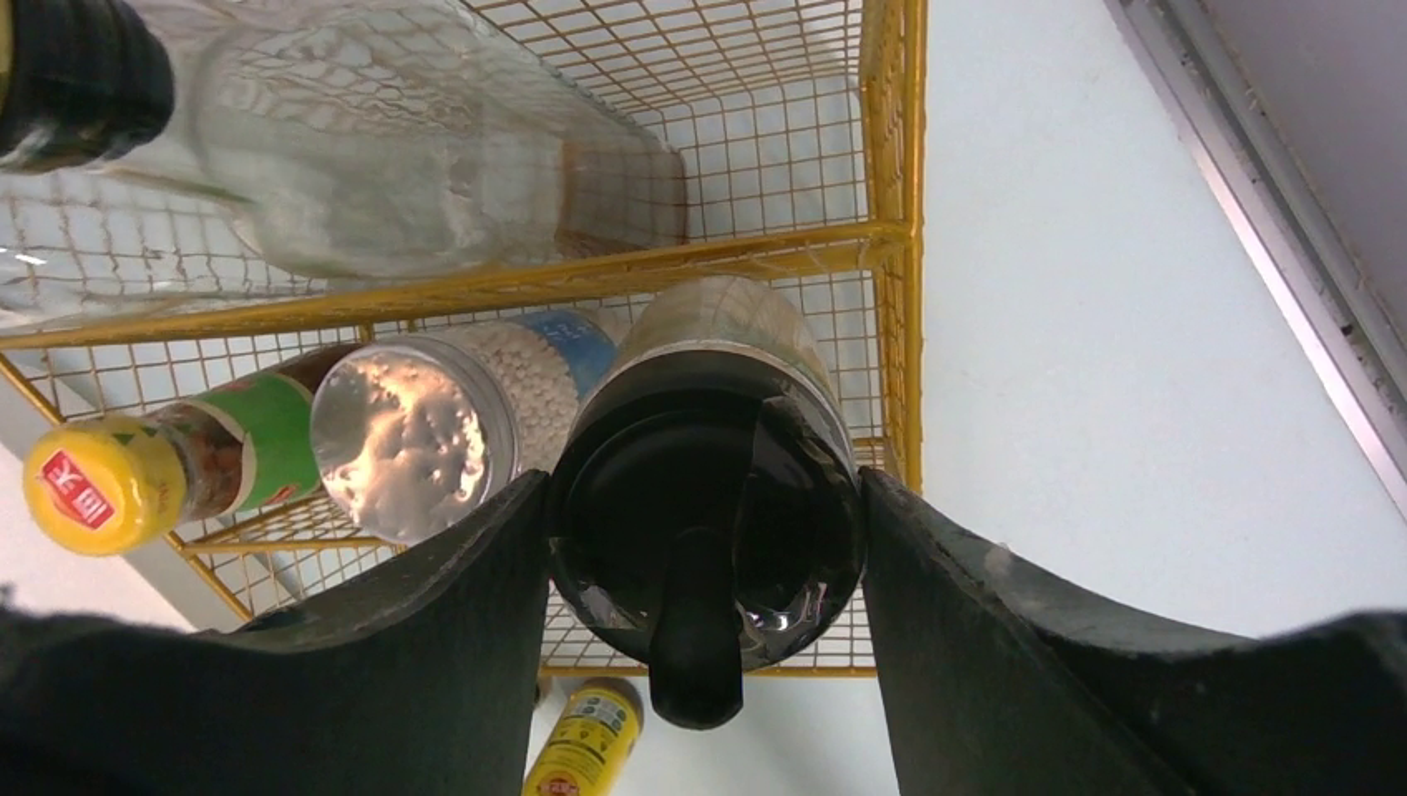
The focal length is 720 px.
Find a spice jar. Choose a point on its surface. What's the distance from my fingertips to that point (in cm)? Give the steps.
Where the fingertips would meet: pixel (706, 483), depth ~ 14.9 cm
Spice jar: pixel (203, 460), depth ~ 18.0 cm
Ahead = object depth - fingertip depth = 18.0 - 14.9 = 3.1 cm
Right of the fingertips ~ -12.8 cm
Down from the fingertips ~ -0.2 cm
Distance = sqrt(ahead**2 + right**2 + down**2) = sqrt(3.1**2 + (-12.8)**2 + (-0.2)**2) = 13.2 cm
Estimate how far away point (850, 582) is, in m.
0.133
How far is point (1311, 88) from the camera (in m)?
0.295
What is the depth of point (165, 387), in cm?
43.1
